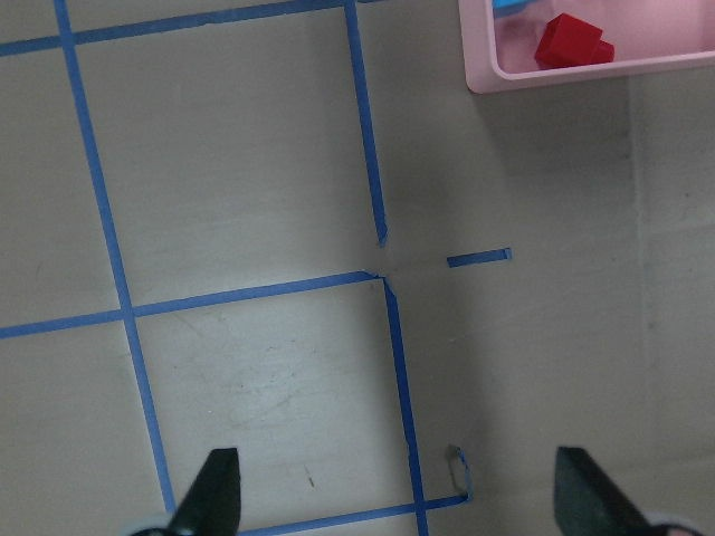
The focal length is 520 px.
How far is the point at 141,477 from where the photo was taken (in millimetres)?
501

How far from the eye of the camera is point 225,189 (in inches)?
18.29

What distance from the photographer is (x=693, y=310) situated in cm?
50.0

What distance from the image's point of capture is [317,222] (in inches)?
18.61

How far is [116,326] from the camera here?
47.9 cm

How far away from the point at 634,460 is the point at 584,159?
306 mm

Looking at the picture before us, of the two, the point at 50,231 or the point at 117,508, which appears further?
the point at 117,508

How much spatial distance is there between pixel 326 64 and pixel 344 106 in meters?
0.039

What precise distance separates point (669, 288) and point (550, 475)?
217mm

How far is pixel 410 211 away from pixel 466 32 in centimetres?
15.5

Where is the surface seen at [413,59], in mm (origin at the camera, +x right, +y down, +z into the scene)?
(47, -185, 455)

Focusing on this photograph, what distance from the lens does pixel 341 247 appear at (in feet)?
1.565

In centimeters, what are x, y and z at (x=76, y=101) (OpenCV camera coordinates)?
(-24.6, -14.6, 44.7)

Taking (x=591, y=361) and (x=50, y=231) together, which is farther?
(x=591, y=361)

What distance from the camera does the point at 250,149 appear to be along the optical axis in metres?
0.460

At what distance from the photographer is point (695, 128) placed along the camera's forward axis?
474 mm

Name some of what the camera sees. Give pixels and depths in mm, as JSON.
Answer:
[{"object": "red block", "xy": [571, 44], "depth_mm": 425}]
